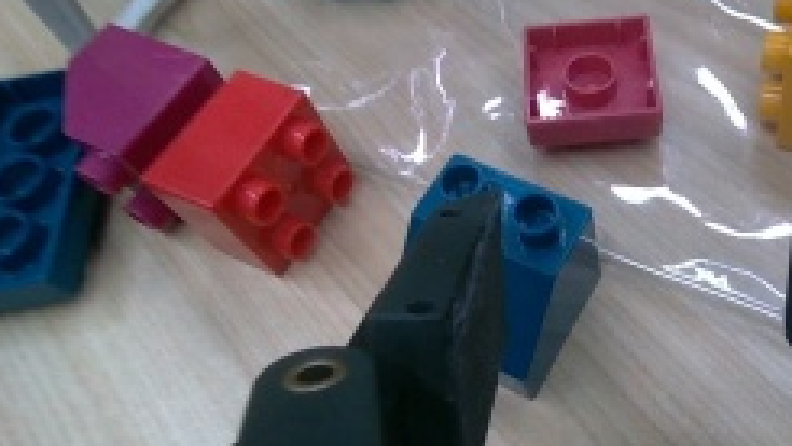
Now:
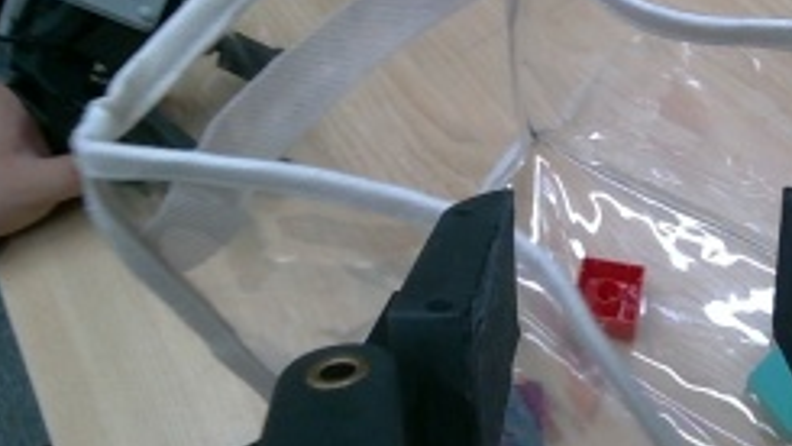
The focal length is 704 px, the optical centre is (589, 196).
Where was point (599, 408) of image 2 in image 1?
out of view
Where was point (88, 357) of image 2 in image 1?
out of view
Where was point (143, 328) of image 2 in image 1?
out of view
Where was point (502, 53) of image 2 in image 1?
out of view
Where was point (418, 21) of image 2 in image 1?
out of view
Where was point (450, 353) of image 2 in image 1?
on the gripper
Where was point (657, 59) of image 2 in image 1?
out of view
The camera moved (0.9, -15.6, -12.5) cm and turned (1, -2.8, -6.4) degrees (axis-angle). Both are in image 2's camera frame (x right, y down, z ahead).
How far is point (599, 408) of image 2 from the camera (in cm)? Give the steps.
Same point in image 1: out of view, so can't triangulate
Estimated depth ≈ 32.8 cm
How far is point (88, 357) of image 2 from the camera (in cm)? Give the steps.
Same point in image 1: out of view, so can't triangulate
Estimated depth ≈ 35.4 cm
